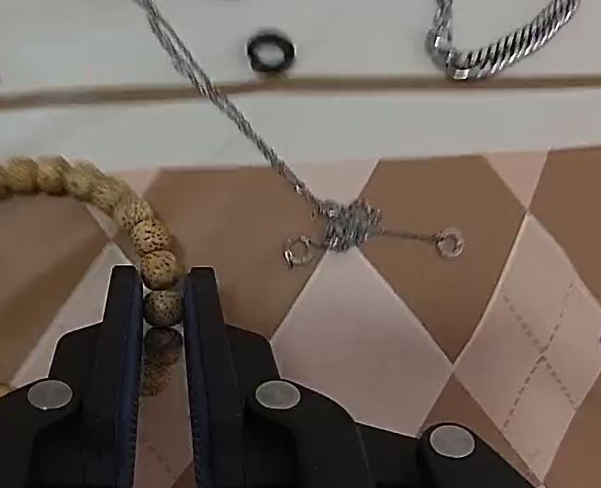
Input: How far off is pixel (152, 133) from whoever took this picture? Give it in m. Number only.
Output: 0.147
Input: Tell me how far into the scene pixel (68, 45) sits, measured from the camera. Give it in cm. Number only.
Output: 14.6
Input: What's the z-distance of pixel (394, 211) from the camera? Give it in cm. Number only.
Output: 15.7
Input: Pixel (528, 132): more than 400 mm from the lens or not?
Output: No
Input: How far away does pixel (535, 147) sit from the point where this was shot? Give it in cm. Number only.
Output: 16.9
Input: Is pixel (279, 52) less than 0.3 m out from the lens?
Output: Yes
